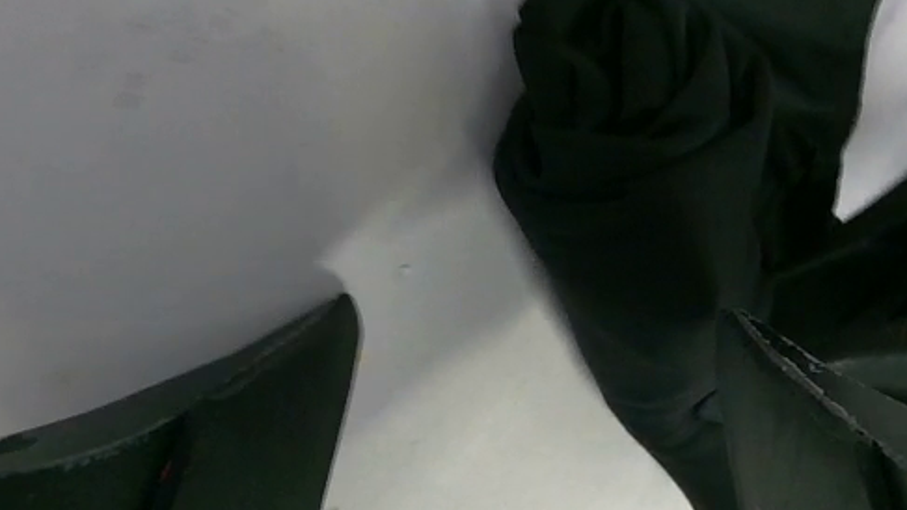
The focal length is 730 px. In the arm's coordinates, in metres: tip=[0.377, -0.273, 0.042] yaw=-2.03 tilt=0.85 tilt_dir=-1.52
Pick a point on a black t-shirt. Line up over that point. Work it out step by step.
Black t-shirt: pixel (650, 157)
Spot straight below the gripper: (451, 269)
Offset right in the image ≈ 0.028 m
Offset up in the image ≈ 0.029 m
Image right, in the arm's axes = (cos(yaw), sin(yaw)) = (cos(-2.03), sin(-2.03)) = (-0.443, -0.896)
Image up, in the arm's axes = (-sin(yaw), cos(yaw)) = (0.896, -0.443)
Move = offset right * image right + offset up * image up = 0.028 * (-0.443, -0.896) + 0.029 * (0.896, -0.443) = (0.014, -0.038) m
Goal = tip + move = (0.377, -0.273) + (0.014, -0.038) = (0.391, -0.311) m
Distance to move = sqrt(0.014^2 + (-0.038)^2) = 0.040 m
Lined up before the move (within 0.02 m)? 0.040 >= 0.02, so no
